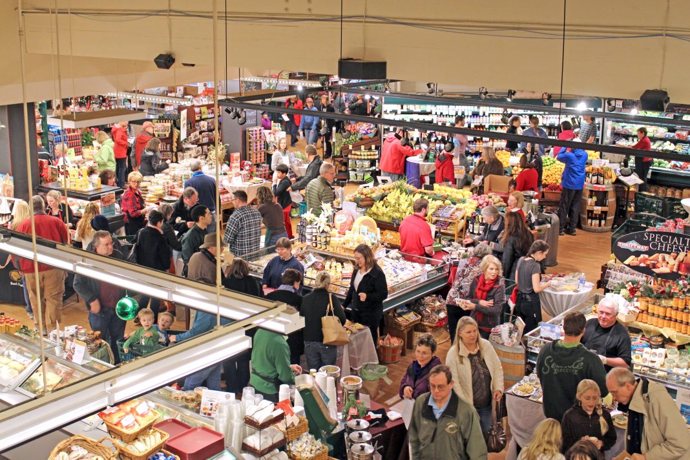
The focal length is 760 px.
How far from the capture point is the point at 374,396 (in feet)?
25.1

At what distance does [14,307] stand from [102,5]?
418 centimetres

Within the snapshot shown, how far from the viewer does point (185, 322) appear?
358 inches

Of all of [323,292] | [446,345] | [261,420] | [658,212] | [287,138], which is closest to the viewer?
[261,420]

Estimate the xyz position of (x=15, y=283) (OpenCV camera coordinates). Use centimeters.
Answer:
(-428, 70, 988)

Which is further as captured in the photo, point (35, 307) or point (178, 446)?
point (35, 307)

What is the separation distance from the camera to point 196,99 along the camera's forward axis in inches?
653

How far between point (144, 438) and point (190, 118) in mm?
11979

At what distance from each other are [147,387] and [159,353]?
0.16m

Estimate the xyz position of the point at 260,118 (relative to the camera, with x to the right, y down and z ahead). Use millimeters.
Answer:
(-1791, -2367, 16188)

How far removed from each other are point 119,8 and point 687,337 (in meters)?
7.87

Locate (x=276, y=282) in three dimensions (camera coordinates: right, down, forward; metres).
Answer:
(-0.72, 0.55, 8.10)

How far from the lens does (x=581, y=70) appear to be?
6488 mm

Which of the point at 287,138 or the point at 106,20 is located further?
the point at 287,138

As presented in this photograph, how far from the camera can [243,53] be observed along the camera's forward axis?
8.90m

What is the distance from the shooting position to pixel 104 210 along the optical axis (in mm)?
11125

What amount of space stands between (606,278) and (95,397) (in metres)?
6.57

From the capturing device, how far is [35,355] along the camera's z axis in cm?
619

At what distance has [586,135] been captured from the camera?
49.3 ft

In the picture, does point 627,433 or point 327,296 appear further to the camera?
point 327,296

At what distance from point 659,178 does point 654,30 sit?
880 centimetres

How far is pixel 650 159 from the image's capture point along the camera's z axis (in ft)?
44.7

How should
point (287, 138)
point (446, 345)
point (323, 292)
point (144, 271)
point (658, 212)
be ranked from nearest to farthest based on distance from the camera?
point (144, 271) → point (323, 292) → point (446, 345) → point (658, 212) → point (287, 138)
